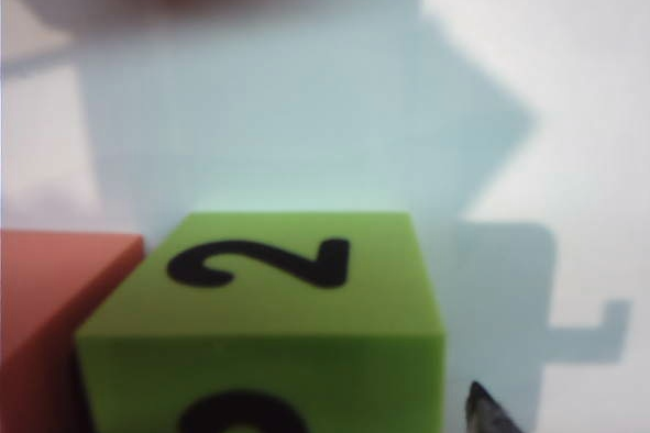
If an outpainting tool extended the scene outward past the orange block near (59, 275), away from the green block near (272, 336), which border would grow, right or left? left
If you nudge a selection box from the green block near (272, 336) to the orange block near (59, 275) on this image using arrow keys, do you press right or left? left
